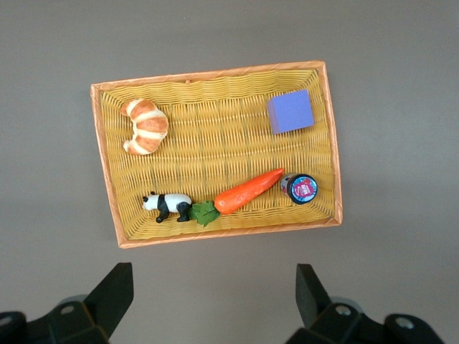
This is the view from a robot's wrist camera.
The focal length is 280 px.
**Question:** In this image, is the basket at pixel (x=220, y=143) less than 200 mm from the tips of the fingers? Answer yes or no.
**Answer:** no

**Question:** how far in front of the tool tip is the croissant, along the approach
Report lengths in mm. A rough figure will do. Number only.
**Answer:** 328

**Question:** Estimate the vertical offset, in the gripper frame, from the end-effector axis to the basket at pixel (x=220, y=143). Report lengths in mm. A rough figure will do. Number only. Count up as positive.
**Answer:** 89

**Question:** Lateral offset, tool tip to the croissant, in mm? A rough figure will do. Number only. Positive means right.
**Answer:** -130

